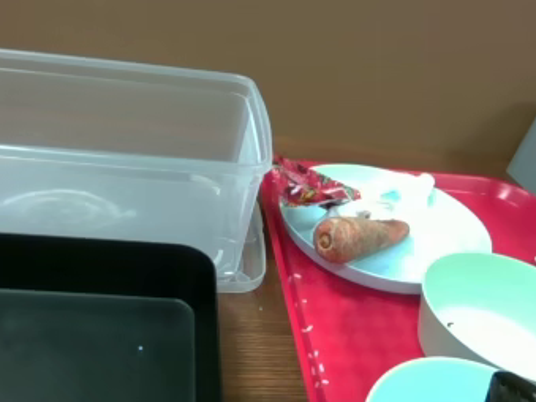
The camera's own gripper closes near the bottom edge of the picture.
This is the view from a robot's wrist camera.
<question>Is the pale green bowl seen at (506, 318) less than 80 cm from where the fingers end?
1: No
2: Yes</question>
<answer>2</answer>
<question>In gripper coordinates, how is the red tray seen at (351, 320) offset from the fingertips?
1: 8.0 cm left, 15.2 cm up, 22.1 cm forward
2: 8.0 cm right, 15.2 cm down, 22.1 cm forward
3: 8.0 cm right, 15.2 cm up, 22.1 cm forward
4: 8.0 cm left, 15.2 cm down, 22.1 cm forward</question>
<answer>2</answer>
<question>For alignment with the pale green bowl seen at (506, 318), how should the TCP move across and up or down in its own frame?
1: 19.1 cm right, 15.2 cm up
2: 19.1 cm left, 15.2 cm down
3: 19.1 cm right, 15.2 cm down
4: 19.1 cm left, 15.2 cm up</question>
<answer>3</answer>
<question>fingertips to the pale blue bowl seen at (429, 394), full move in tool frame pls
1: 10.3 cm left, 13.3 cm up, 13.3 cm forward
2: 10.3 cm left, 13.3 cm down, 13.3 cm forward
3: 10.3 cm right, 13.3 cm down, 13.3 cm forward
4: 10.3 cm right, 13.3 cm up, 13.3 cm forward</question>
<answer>3</answer>
